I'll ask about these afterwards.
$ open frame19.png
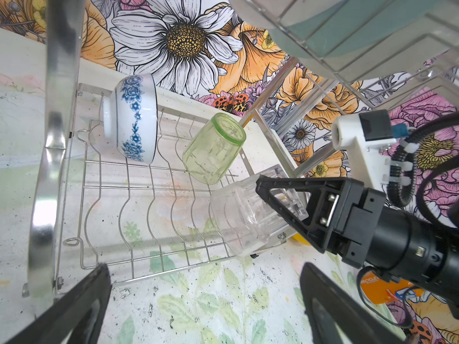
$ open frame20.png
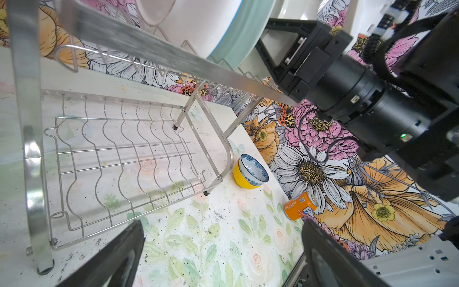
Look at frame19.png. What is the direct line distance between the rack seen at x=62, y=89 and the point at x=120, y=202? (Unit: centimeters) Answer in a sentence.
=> They're about 21.6 cm apart.
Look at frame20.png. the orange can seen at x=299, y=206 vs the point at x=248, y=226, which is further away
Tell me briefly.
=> the orange can seen at x=299, y=206
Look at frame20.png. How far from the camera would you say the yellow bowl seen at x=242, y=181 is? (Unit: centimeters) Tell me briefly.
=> Roughly 52.9 cm.
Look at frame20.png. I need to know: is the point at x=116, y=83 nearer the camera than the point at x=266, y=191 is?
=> yes
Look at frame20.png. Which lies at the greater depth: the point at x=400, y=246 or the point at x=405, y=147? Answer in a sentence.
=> That's the point at x=400, y=246.
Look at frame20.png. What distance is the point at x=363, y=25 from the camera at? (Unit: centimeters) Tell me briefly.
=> Around 15.5 cm.
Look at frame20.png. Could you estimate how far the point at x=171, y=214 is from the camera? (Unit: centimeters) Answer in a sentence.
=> I'd estimate 36.5 cm.
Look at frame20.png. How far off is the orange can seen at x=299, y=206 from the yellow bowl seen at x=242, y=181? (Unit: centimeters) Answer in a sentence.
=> They're about 24.9 cm apart.
